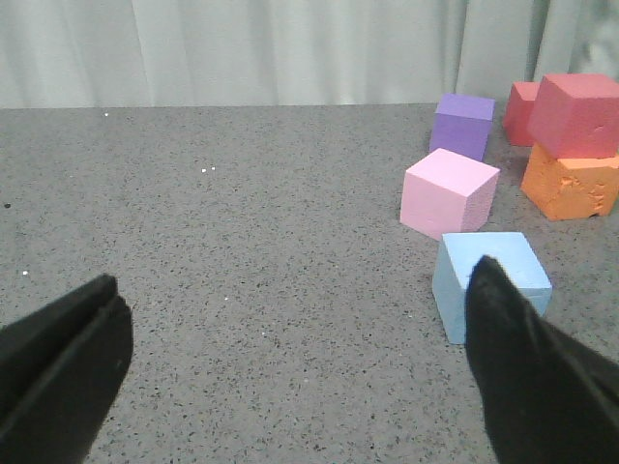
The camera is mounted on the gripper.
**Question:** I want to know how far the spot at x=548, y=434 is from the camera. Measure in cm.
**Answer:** 7.4

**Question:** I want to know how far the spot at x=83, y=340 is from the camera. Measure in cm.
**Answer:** 7.8

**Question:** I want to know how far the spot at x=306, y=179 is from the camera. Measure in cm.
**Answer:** 53.7

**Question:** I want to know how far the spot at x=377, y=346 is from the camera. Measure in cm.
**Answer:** 34.9

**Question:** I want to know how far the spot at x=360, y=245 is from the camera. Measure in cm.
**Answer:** 44.2

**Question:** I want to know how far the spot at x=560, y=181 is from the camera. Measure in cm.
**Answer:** 44.4

